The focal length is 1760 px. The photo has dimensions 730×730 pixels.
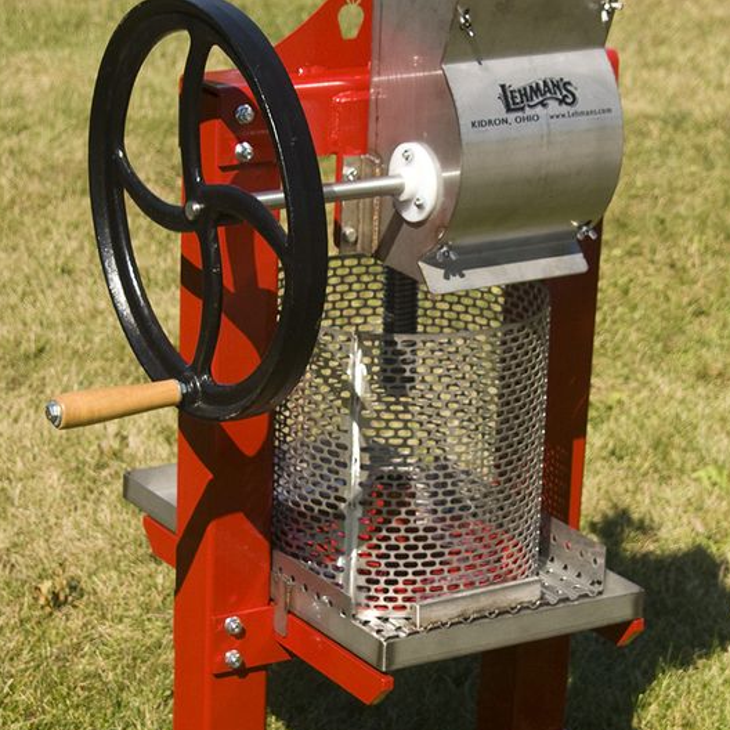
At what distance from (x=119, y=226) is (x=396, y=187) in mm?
494

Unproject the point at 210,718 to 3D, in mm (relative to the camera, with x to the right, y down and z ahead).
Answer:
(-251, 575, 2878)

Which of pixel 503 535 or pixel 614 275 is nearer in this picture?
pixel 503 535

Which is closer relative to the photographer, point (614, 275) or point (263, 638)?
point (263, 638)

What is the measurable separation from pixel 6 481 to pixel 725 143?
165 inches

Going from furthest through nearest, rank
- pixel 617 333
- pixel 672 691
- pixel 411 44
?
pixel 617 333 > pixel 672 691 > pixel 411 44

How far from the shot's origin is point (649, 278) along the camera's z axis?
6.32 meters

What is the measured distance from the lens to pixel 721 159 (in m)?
7.61

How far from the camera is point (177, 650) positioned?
2.97 meters

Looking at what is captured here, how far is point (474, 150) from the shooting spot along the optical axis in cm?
252

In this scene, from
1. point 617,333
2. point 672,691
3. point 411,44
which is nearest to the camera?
point 411,44

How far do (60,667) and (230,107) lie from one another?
184cm

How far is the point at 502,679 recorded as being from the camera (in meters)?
3.24

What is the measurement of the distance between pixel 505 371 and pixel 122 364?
9.30 feet

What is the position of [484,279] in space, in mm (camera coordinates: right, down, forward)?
(180, -128, 2638)

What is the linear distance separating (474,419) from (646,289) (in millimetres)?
3469

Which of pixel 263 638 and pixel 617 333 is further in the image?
pixel 617 333

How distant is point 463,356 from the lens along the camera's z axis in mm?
2803

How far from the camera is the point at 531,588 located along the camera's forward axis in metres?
2.84

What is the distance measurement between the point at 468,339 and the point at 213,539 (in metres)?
0.52

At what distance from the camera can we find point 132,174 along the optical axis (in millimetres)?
2815

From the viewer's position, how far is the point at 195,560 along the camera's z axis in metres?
2.87

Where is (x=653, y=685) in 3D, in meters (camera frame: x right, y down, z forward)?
(0.65, 0.72, 3.97)
